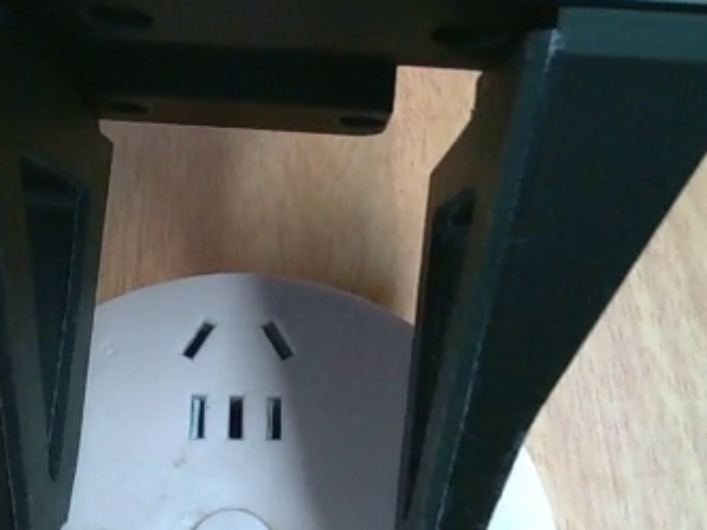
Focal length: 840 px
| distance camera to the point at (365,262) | 18.6 centimeters |
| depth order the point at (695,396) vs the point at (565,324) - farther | the point at (695,396) |
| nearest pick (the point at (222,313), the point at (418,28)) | the point at (418,28) |
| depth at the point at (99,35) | 10.7 centimeters |
